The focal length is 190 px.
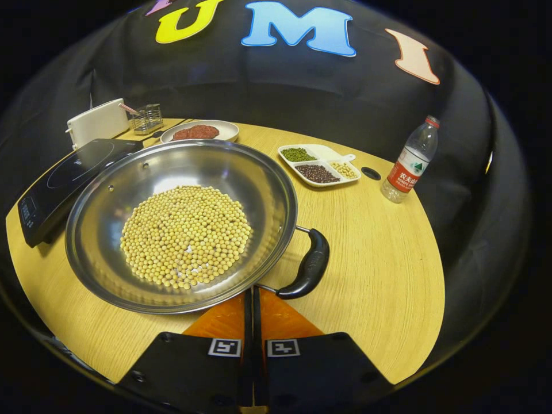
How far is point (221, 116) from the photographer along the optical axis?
569mm

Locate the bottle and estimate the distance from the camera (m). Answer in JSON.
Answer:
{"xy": [406, 161], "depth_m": 0.278}

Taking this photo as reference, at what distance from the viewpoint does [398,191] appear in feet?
1.040

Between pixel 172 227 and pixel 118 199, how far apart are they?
3.96 inches

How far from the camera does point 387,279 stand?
19.9 centimetres

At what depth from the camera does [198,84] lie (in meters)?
0.479

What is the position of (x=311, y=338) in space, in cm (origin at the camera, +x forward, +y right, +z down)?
(6.6, 2.0, 7.0)

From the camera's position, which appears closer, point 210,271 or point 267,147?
point 210,271

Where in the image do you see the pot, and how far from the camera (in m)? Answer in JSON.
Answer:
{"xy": [180, 224], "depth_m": 0.203}

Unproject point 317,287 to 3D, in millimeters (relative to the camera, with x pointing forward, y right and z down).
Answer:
(185, 48, 101)

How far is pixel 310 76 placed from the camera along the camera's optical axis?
409mm

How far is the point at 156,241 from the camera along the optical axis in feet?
0.588

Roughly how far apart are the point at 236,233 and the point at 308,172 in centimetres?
20.2

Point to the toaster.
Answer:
(96,122)

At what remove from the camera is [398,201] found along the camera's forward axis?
33.3 cm

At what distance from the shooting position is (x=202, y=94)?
1.667 feet

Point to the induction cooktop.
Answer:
[68, 179]

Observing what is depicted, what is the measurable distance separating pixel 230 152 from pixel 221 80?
1.519 ft

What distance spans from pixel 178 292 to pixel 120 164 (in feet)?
0.716

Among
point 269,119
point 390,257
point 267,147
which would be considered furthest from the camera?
point 269,119

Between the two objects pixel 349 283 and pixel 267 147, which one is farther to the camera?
pixel 267 147
